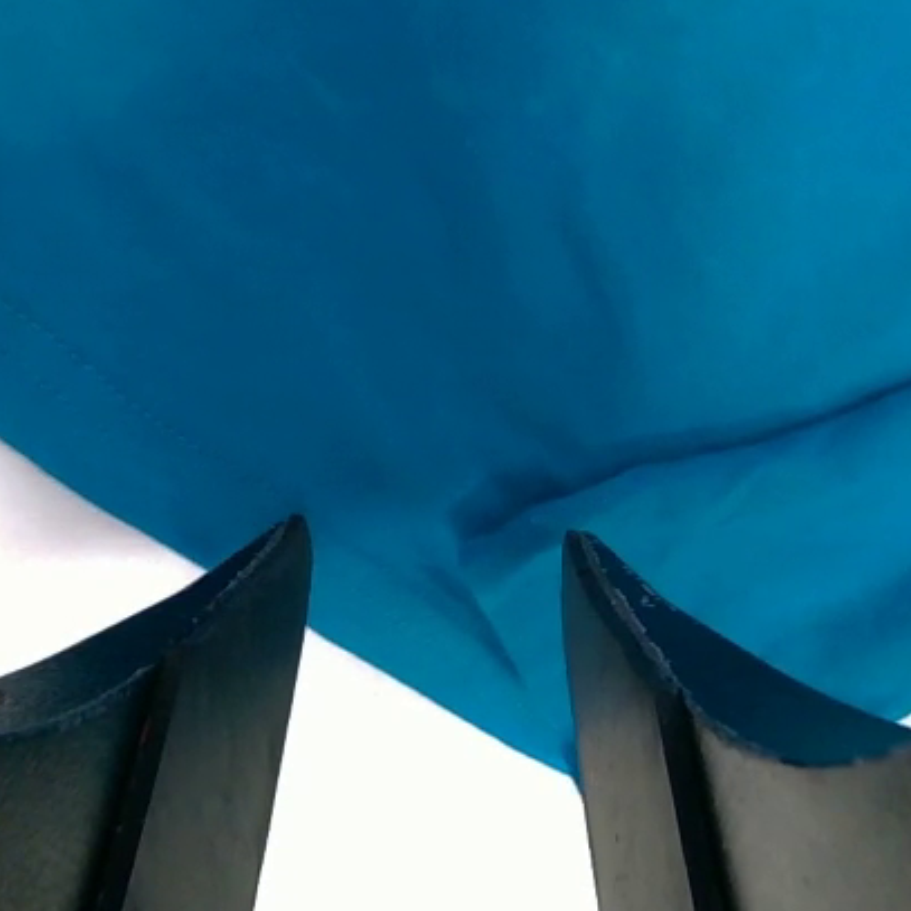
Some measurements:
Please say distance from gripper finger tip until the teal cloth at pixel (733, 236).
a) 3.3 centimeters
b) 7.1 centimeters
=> b
